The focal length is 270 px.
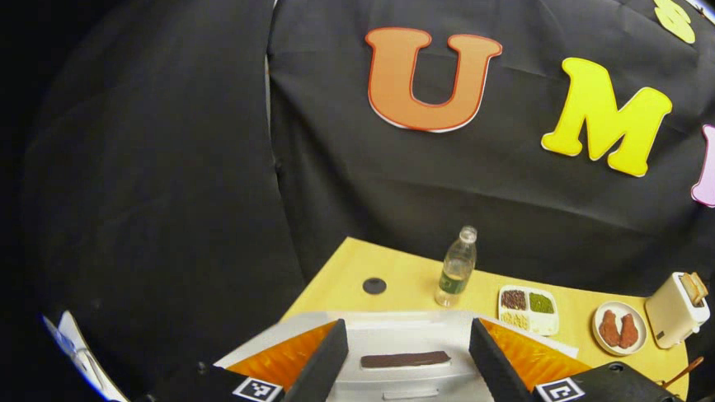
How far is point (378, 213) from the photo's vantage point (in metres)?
0.763

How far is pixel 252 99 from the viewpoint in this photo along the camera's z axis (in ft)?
2.067

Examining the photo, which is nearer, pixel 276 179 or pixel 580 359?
pixel 580 359

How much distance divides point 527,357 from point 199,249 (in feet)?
2.472

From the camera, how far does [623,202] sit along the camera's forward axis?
43.8 centimetres

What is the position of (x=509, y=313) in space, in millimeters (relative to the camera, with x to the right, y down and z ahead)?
(318, 281, 453)

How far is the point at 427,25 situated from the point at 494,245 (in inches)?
28.40

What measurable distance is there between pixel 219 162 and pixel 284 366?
65.3 cm

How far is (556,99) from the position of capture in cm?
44.8

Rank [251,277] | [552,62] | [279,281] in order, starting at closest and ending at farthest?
1. [552,62]
2. [251,277]
3. [279,281]

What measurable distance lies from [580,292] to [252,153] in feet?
3.286

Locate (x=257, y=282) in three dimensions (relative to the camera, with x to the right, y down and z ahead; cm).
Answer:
(-35.4, 30.3, 81.6)

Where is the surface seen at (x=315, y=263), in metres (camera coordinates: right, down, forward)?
(-0.169, 0.266, 0.981)

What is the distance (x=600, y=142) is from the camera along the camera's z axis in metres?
0.428

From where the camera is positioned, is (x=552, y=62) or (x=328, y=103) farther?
(x=328, y=103)

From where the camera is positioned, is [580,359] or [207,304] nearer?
[580,359]

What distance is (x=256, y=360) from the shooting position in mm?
95

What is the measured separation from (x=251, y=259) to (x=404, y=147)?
601 millimetres

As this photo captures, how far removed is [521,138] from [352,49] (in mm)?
506

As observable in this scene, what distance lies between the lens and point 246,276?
77.3cm

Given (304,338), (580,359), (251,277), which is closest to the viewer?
(304,338)

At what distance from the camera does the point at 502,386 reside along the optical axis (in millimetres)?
71

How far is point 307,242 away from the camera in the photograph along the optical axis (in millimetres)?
943
